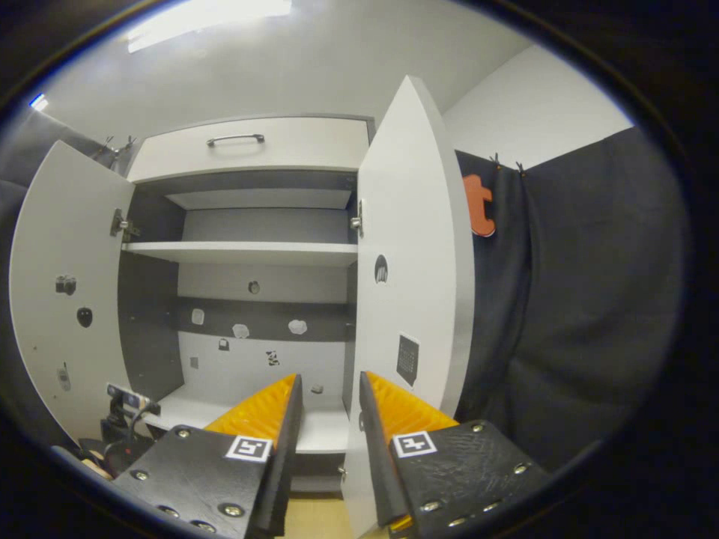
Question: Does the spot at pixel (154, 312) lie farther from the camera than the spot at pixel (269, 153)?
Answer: Yes.

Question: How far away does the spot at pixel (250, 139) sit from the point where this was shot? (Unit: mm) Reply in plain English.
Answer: It's roughly 358 mm from the lens.

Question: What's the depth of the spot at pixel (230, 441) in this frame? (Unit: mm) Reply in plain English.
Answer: Depth: 55 mm.

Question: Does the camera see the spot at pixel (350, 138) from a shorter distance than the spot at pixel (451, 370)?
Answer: No.

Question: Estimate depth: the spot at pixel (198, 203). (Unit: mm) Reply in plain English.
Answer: It's 528 mm away.

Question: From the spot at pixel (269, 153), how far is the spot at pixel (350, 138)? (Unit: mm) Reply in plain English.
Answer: They're about 155 mm apart.

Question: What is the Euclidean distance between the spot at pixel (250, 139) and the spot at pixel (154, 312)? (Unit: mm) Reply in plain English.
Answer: About 525 mm, straight-line.

